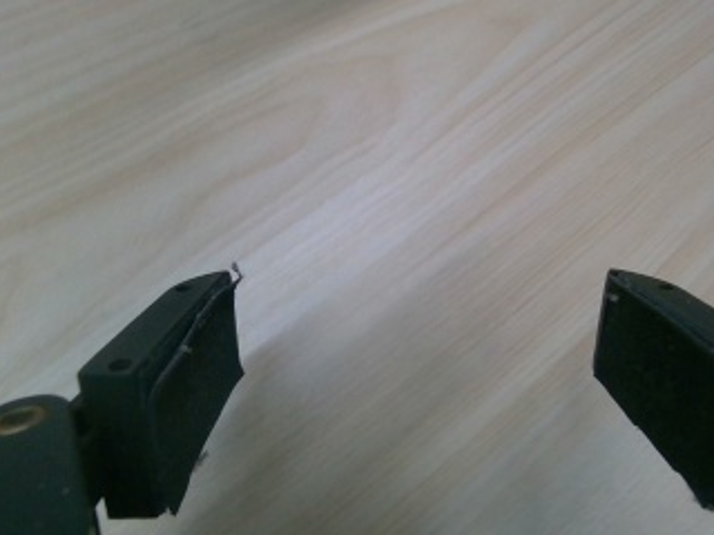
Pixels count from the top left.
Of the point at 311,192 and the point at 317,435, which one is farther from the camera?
The point at 311,192.

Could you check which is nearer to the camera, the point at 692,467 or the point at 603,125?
The point at 692,467.

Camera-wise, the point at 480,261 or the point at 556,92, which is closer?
The point at 480,261.

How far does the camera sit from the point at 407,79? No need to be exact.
16 cm.

